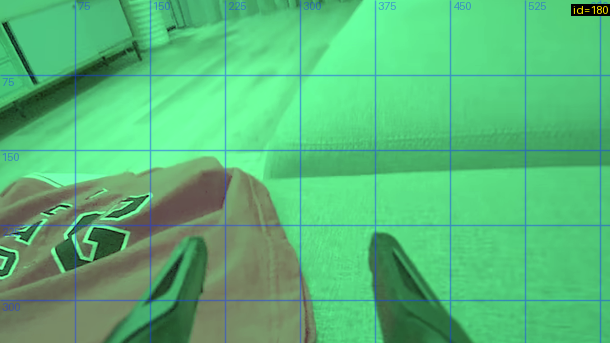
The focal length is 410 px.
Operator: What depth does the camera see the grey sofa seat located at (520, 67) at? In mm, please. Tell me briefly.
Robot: Depth: 507 mm.
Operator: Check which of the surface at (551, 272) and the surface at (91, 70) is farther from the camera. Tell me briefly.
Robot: The surface at (91, 70) is further.
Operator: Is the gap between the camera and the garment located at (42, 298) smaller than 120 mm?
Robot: no
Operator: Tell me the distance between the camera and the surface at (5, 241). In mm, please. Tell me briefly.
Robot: Its depth is about 308 mm.
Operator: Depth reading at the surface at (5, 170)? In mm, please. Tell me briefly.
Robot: Roughly 1575 mm from the viewpoint.
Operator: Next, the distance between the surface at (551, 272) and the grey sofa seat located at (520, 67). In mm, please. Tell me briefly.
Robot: Around 370 mm, point to point.
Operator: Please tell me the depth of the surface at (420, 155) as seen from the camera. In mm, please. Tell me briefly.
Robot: Depth: 470 mm.
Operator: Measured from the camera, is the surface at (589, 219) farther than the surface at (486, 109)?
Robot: no
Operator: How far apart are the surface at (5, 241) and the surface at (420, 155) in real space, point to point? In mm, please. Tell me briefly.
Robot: 411 mm or so.
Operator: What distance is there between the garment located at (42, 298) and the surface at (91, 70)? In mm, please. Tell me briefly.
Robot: Roughly 3128 mm.
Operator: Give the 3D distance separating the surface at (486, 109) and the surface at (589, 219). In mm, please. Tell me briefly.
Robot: About 239 mm, straight-line.
